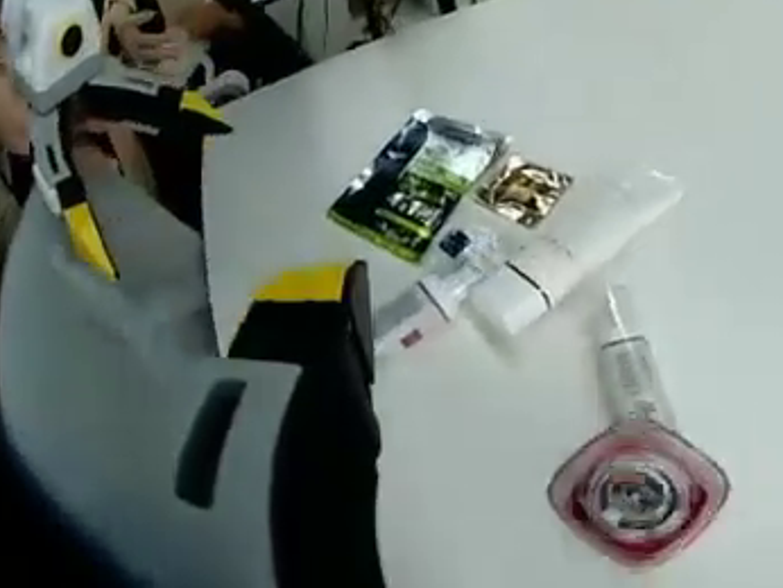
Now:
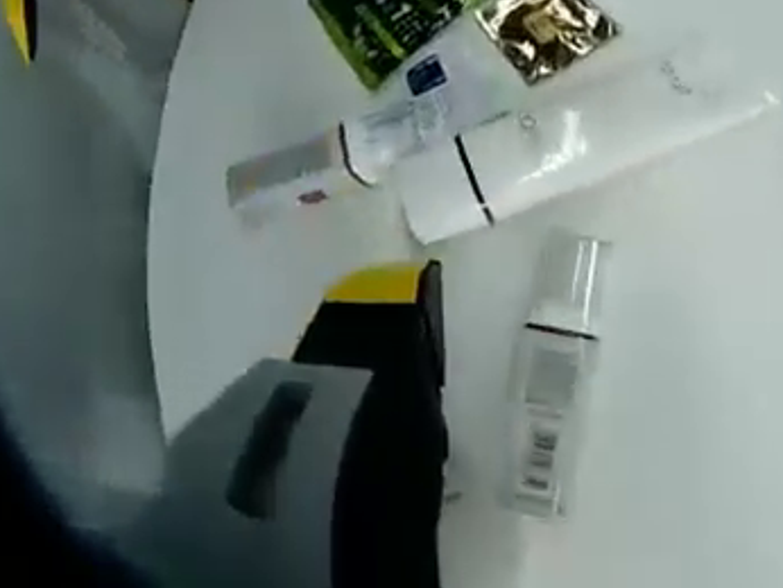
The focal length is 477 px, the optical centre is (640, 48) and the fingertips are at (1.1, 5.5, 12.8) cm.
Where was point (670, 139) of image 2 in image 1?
[637, 224]
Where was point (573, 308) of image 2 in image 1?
[624, 325]
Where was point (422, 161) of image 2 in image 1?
[489, 284]
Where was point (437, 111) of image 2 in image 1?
[480, 258]
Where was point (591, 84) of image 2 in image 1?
[574, 211]
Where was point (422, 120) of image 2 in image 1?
[473, 264]
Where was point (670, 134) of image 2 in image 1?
[636, 221]
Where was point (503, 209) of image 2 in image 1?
[555, 295]
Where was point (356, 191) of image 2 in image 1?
[441, 325]
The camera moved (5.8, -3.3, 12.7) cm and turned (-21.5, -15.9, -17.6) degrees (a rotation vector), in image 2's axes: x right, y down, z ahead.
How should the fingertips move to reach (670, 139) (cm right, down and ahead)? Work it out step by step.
Same point in image 1: (637, 224)
Lens distortion: too large to triangulate
Depth by eye ≈ 22.2 cm
Right of the camera = (x - centre x) × depth / focal length = (670 - 640) × 22.2 / 477 = 1.4 cm
Down from the camera = (y - centre y) × depth / focal length = (139 - 48) × 22.2 / 477 = 4.2 cm
From the fingertips = (right, down, depth) - fingertips = (1.4, 4.2, 22.2) - (1.1, 5.5, 12.8) = (0.3, -1.3, 9.4) cm
Is that point where the fingertips would close? no
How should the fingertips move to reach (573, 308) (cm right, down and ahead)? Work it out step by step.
Same point in image 1: (624, 325)
Lens distortion: too large to triangulate
Depth by eye ≈ 15.9 cm
Right of the camera ≈ -2.5 cm
Down from the camera ≈ 9.8 cm
From the fingertips = (right, down, depth) - fingertips = (-2.5, 9.8, 15.9) - (1.1, 5.5, 12.8) = (-3.6, 4.3, 3.1) cm
Is that point where the fingertips would close? no
